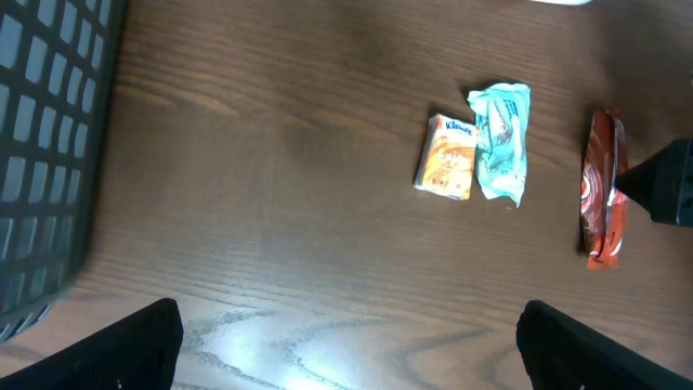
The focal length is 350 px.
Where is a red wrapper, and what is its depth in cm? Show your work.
Position in the image: (604, 200)
Endpoints: (601, 267), (609, 110)
Span in the image = √((609 − 601)² + (267 − 110)²) = 157 px
Actual span ≈ 17.3 cm
Depth = focal length × actual span / span in the image = 350 × 17.3 / 157 = 38.6 cm
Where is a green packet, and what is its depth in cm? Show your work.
Position in the image: (499, 103)
Endpoints: (499, 83), (499, 196)
Span in the image = 196 − 83 = 113 px
Actual span ≈ 11.0 cm
Depth = focal length × actual span / span in the image = 350 × 11.0 / 113 = 34.1 cm
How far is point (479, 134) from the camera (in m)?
0.34
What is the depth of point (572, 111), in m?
0.39
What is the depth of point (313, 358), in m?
0.34
